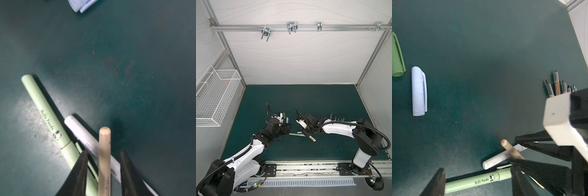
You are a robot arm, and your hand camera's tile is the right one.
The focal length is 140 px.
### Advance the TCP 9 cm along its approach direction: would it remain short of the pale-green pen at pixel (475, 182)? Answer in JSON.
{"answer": false}

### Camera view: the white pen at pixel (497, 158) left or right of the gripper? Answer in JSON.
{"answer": "right"}

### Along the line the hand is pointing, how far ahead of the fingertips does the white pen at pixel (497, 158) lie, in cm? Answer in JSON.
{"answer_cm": 8.4}

